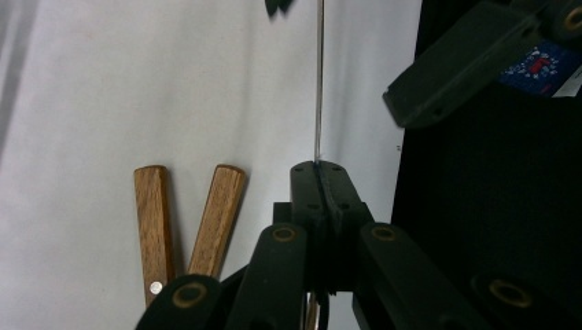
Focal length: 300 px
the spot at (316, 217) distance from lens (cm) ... 6.5
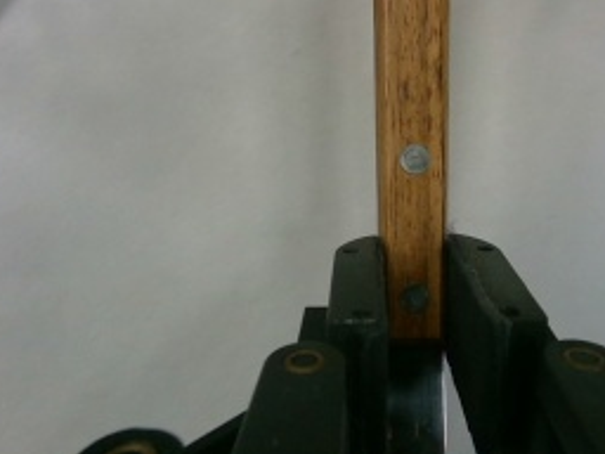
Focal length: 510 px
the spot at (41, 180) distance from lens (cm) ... 14.3
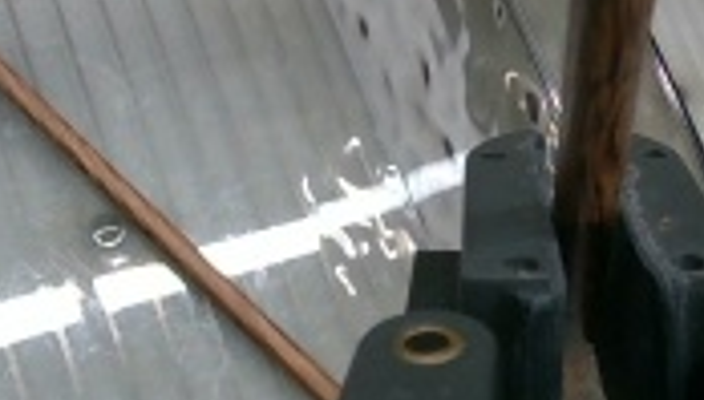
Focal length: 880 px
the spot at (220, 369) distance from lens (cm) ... 21.0
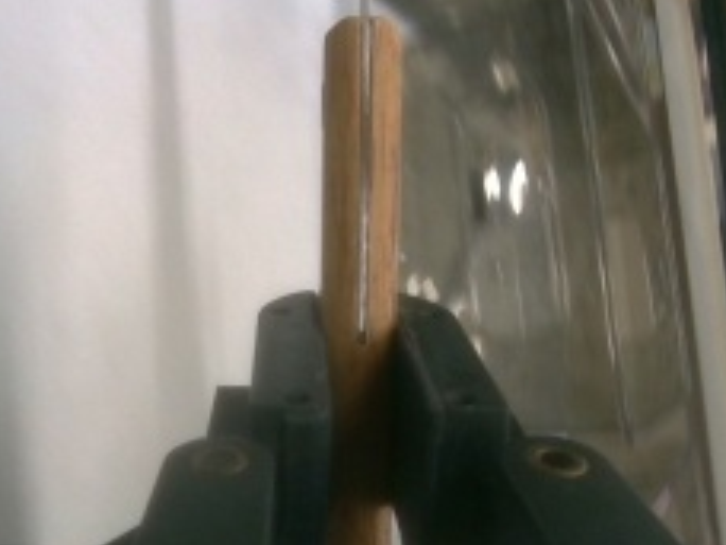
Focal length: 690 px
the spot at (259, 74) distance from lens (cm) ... 20.2
